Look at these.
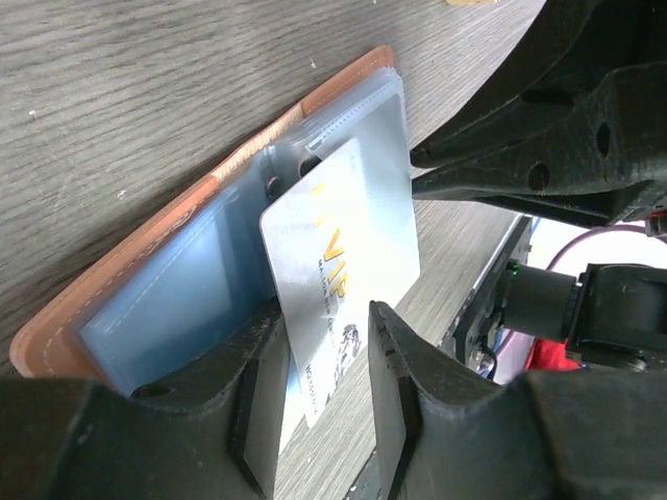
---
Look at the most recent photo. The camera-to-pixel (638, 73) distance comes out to 8.5 cm.
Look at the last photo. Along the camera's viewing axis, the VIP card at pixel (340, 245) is 14.7 cm out.
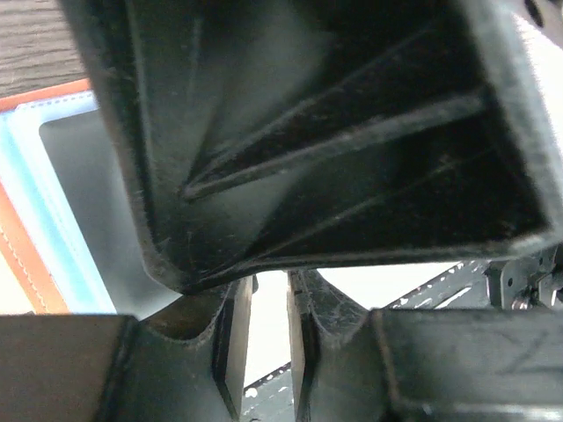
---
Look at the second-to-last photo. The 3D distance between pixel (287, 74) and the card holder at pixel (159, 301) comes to 7.7 cm.
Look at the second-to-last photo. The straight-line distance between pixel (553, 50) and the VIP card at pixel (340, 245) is 8.1 cm.
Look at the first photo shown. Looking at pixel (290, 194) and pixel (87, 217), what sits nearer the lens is pixel (87, 217).
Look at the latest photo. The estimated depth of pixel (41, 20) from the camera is 11.5 cm.
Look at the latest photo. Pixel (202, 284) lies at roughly 8.5 cm from the camera.
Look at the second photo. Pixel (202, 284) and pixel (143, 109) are 4.4 cm apart.
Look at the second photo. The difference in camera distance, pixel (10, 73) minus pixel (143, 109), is 6.0 cm.
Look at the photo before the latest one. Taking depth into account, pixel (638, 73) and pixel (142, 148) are 10.4 cm apart.
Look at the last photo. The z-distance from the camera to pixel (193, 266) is 8.0 cm.
